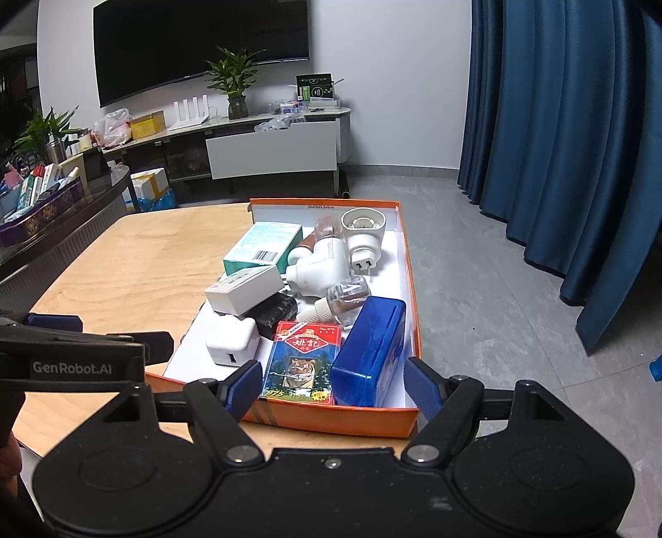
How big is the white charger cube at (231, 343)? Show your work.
Actual size ≈ 4.8 cm
Edge pixels: (228, 366), (236, 318)
Apparent size = √((236 - 228)² + (366 - 318)²) = 49 px
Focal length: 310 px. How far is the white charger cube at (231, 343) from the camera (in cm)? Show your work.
Distance = focal length × actual size / apparent size = 310 × 4.8 / 49 = 30.4 cm
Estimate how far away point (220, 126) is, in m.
1.248
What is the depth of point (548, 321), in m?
0.804
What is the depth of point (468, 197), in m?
1.536
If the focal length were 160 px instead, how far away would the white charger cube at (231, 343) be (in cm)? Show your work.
Distance = focal length × actual size / apparent size = 160 × 4.8 / 49 = 15.7 cm
